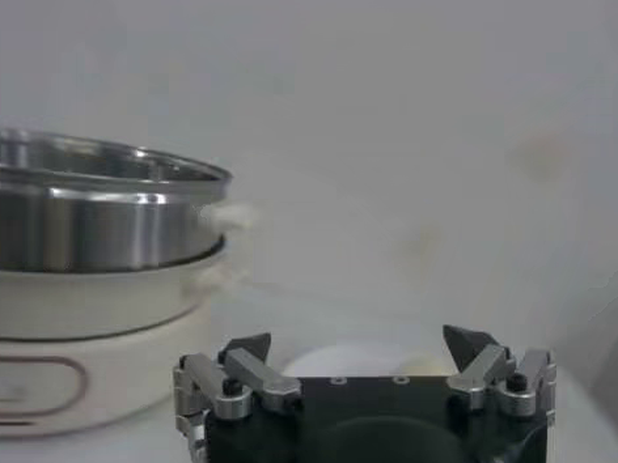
Question: Please tell me the depth of point (202, 24) as seen from the camera. Answer in a sentence.
Answer: Point (202, 24) sits about 0.724 meters away.

Question: Please tell me the depth of point (169, 437) as seen from the camera. Answer in a sentence.
Answer: Point (169, 437) sits about 0.388 meters away.

Question: Please tell me the depth of point (85, 62) as seen from the camera. Answer in a sentence.
Answer: Point (85, 62) sits about 0.761 meters away.

Question: Please tell me the depth of point (604, 328) as seen from the camera. Answer in a sentence.
Answer: Point (604, 328) sits about 0.688 meters away.

Question: Please tell me the depth of point (572, 136) as seen from the camera. Answer in a sentence.
Answer: Point (572, 136) sits about 0.650 meters away.

Question: Please tell me the depth of point (32, 69) as seen from the camera. Answer in a sentence.
Answer: Point (32, 69) sits about 0.776 meters away.

Question: From where this photo was taken, how far away is point (338, 160)? Answer in a sentence.
Answer: The camera is 0.705 meters from point (338, 160).

